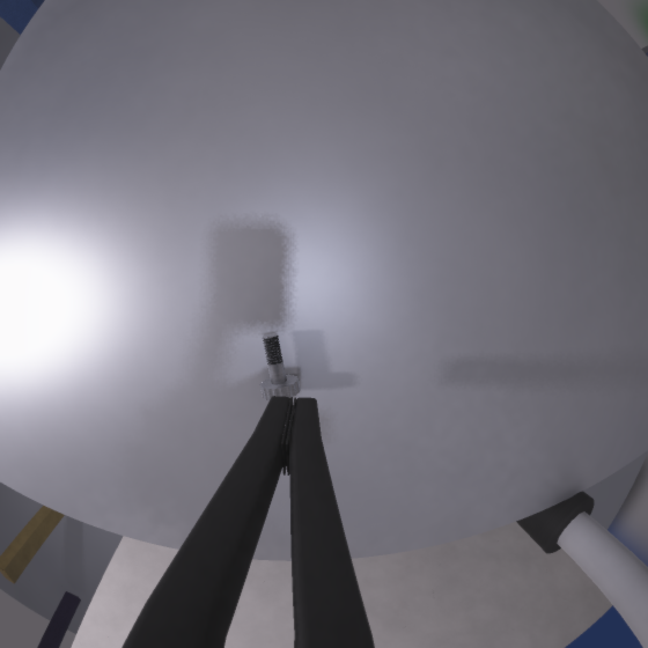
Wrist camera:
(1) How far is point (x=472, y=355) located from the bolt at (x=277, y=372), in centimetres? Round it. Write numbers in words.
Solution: Twelve centimetres.
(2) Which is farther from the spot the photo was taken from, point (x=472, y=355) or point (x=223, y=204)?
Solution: Point (x=472, y=355).
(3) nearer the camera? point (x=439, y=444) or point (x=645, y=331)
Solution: Point (x=439, y=444).
